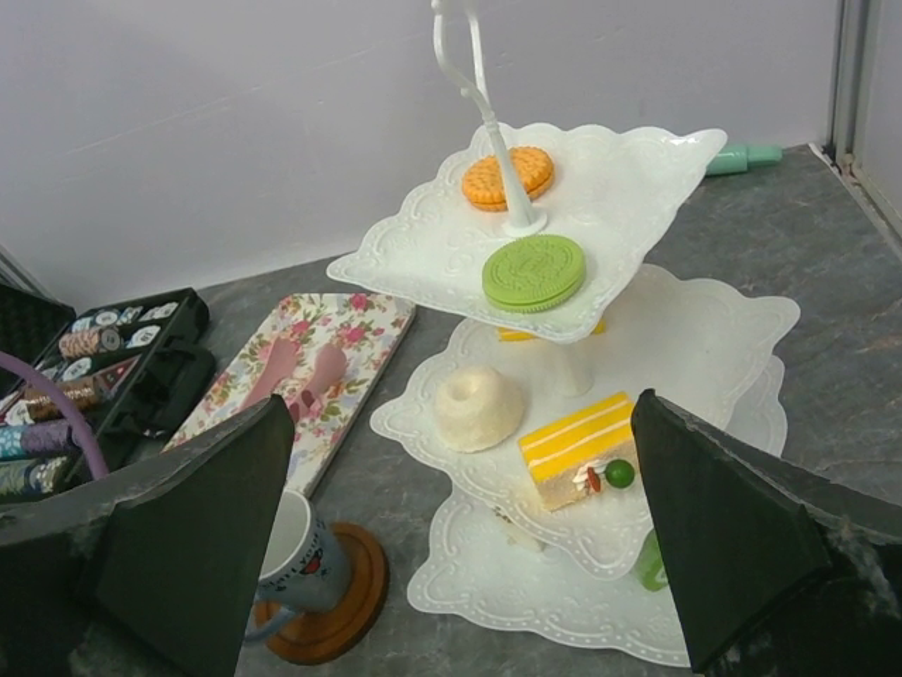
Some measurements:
[request] how far do I still have to push forward to be even with the round brown wooden saucer near [319, 635]
[reply] about 3.2 cm
[request] my fingertips and the orange cookie near [530, 158], less than 50 cm apart?
[reply] yep
[request] hmm, the round brown wooden saucer near [319, 635]... left of my hand or right?
[reply] left
